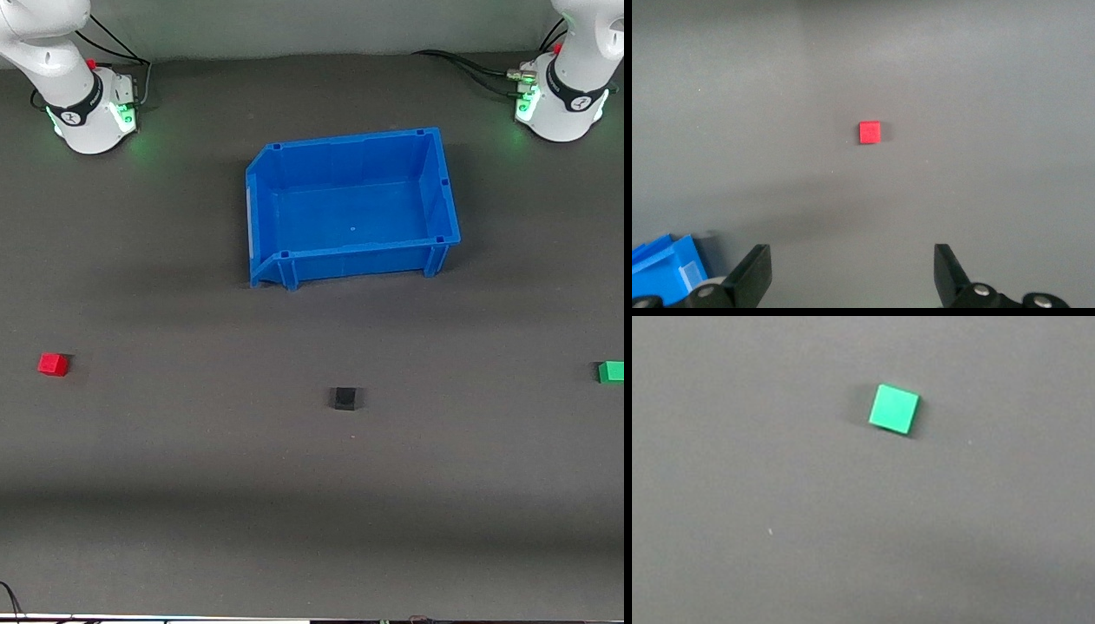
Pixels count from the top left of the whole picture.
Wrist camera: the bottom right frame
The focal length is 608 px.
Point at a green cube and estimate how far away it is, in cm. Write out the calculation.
Location: (893, 409)
Edges: (888, 431), (900, 389)
Span in the image = √((900 - 888)² + (431 - 389)²) = 44 px
Actual span ≈ 3.8 cm
Distance = focal length · actual span / span in the image = 608 · 3.8 / 44 = 52.5 cm
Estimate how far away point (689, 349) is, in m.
0.557
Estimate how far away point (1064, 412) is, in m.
0.561
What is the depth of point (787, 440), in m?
0.573
